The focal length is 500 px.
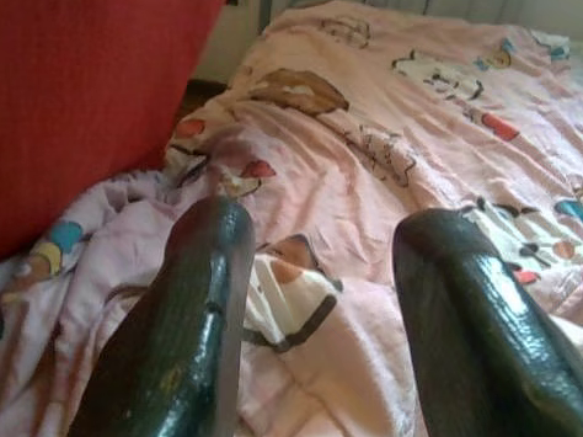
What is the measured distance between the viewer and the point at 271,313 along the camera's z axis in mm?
396

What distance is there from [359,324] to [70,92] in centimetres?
28.7

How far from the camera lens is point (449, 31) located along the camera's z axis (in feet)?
3.853

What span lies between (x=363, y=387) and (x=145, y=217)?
31.9cm

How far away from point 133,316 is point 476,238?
0.057 meters

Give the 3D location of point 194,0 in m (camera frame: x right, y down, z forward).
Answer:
(-0.101, -0.226, 0.502)

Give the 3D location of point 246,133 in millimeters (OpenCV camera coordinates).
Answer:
(-69, -127, 736)

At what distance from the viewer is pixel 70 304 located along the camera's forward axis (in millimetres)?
377

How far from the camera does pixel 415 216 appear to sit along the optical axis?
0.101 m

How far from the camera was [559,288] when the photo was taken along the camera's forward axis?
516 millimetres

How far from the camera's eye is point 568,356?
0.062m

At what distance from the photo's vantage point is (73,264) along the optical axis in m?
0.442

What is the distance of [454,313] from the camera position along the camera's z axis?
0.072 meters

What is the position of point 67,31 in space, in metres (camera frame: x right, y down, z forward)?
(-0.148, -0.123, 0.319)

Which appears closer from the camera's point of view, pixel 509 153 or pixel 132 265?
pixel 132 265

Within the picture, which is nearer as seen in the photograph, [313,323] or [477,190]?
[313,323]

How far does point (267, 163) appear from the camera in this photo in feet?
2.193

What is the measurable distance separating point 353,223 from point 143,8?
0.332 meters

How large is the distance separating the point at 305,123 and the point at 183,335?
727mm

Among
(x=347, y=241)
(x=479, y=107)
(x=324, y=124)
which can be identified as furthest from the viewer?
(x=479, y=107)

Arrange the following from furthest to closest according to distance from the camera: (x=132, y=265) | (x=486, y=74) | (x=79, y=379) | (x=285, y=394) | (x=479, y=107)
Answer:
(x=486, y=74)
(x=479, y=107)
(x=132, y=265)
(x=285, y=394)
(x=79, y=379)

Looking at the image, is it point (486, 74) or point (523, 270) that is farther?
point (486, 74)

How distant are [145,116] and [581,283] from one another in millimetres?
510
